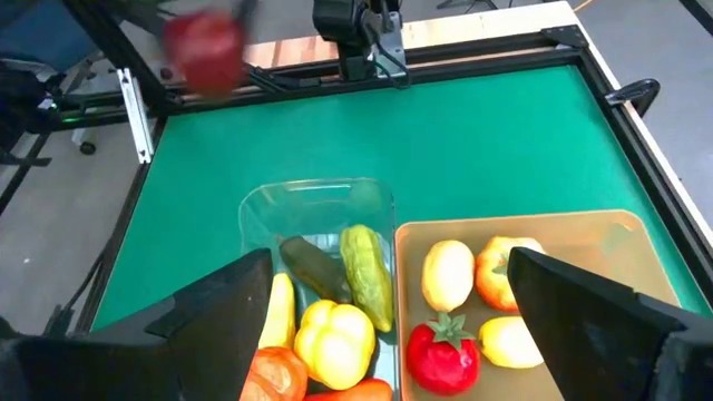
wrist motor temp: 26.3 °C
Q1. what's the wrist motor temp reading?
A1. The wrist motor is at 26.3 °C.

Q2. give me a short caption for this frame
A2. Produce sorted into two trays

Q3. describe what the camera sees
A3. Dark gripper fingers reach over a green work surface holding a clear container and a tan tray, both with colorful fruit- and vegetable-like items, with a blurry red object at upper left.

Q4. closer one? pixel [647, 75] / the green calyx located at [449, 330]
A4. the green calyx located at [449, 330]

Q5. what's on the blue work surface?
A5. Surface is green, not blue; two containers of produce.

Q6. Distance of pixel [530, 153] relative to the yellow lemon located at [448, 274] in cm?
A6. around 24.5 centimetres

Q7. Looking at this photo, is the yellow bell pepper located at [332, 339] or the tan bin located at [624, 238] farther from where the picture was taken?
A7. the tan bin

